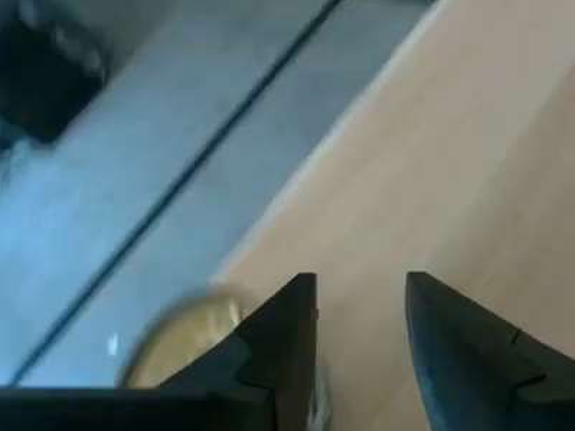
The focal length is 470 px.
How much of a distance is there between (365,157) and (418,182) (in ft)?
0.107

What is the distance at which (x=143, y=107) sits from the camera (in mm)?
2219

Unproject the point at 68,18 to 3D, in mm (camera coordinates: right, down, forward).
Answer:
(-1153, -1047, 2551)

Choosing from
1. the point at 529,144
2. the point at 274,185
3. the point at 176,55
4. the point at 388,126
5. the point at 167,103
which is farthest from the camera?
the point at 176,55

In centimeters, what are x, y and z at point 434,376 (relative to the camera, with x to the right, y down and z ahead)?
(2.7, 3.0, 8.5)

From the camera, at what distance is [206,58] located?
2.154 meters

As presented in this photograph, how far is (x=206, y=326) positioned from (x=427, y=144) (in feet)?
0.418

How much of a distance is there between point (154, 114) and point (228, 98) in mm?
411

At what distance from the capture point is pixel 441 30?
246 mm

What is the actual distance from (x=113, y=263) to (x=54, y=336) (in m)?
0.330

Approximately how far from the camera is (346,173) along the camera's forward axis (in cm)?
23.1

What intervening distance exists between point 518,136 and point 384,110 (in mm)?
69

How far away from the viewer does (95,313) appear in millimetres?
1708

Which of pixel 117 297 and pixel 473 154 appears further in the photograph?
pixel 117 297

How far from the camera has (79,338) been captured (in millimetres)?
1689

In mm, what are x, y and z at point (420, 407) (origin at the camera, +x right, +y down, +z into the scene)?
(48, 69, 164)

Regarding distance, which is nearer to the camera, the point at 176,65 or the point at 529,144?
the point at 529,144

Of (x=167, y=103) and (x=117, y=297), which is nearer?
(x=117, y=297)

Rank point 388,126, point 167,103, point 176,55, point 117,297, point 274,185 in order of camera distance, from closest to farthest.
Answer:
point 388,126
point 274,185
point 117,297
point 167,103
point 176,55

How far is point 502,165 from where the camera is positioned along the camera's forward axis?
7.54 inches

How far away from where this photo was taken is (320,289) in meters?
0.208

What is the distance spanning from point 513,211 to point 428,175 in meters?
0.041

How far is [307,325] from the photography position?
7.9 cm
